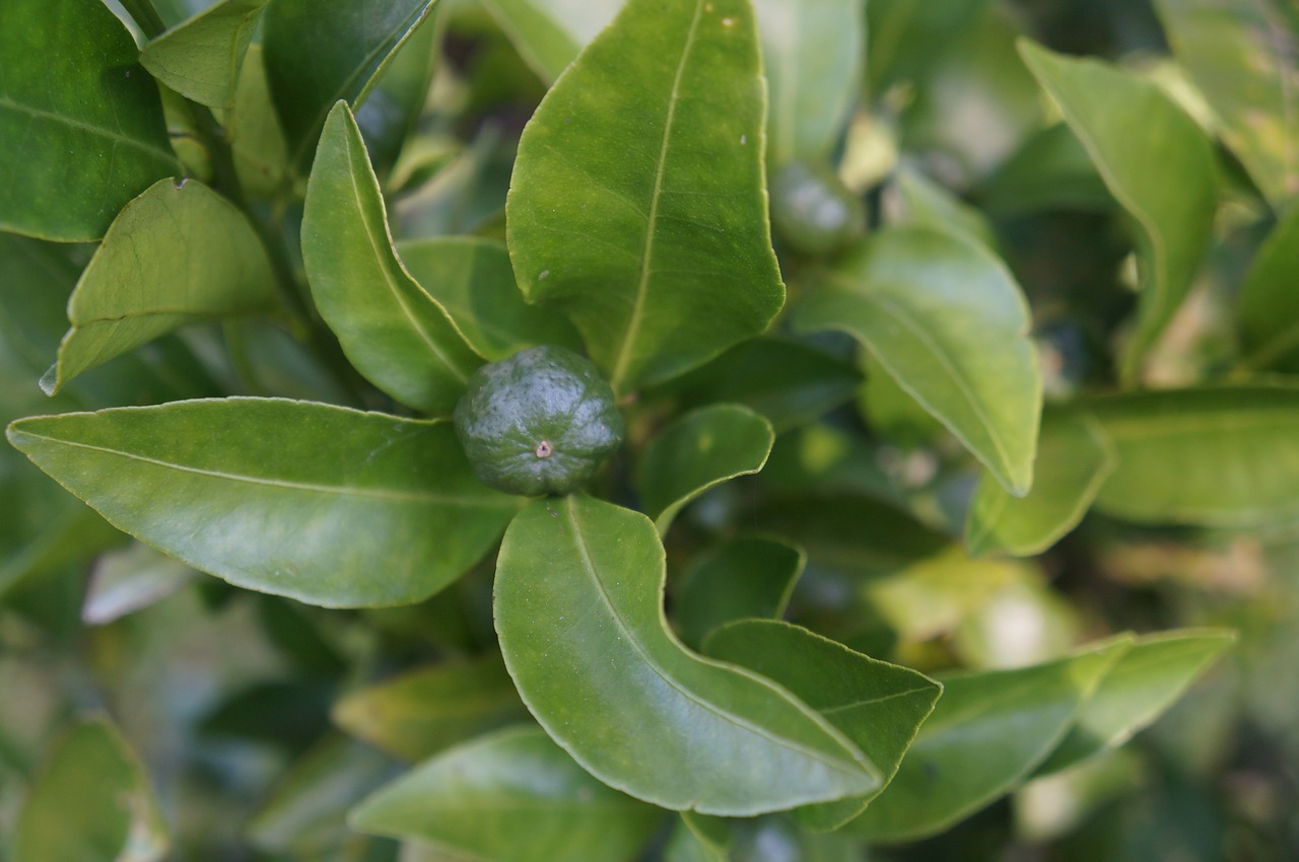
what length is the leaf with serrated edge at <281, 492>
Report lengths in meters. 0.067 m.
Can you estimate how wide the leaf with serrated edge at <281, 492> actually is, in meters? 0.026 m.
How wide does the green fruit at <538, 422> measure, in meters? 0.022 m.
How far from the green fruit at <538, 422> is the pale green leaf at <648, 675>, in meters? 0.037 m.
